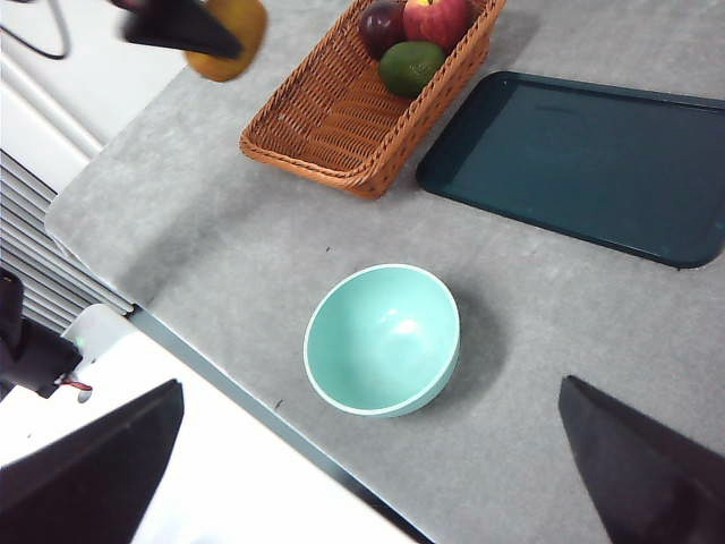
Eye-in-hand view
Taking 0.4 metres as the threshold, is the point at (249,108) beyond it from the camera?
Yep.

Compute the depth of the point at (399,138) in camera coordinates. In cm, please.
About 46.8 centimetres.

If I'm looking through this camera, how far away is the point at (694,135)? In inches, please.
About 16.5 inches.

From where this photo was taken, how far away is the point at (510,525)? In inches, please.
About 12.8 inches.

